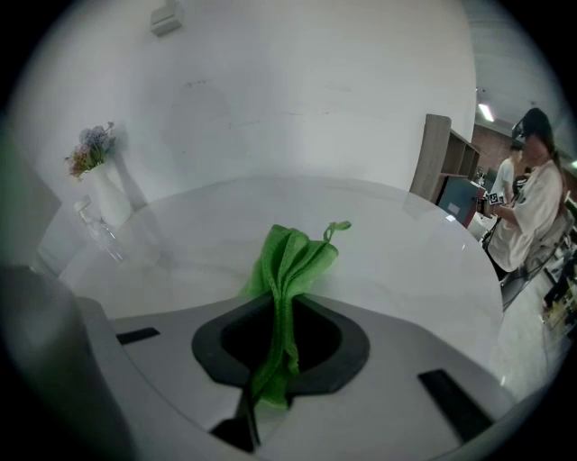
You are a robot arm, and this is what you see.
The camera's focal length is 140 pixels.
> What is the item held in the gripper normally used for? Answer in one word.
Cleaning
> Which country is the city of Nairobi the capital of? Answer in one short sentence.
Nairobi is the capital of Kenya.
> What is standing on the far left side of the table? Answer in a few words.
A white vase of flowers
> What's the depth of the green cloth at (286,270) in this frame? Answer in mm.
In camera coordinates, the green cloth at (286,270) has a depth of 104 mm.
> Pixel (237,323) — depth? Answer in mm.
The distance from the camera to pixel (237,323) is 62 mm.
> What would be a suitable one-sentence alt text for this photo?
A gripper holds a green cloth over a shiny white table, with people in the background on the right.
> Depth estimate for pixel (396,177), please. Answer in mm.
Pixel (396,177) has a depth from the camera of 536 mm.
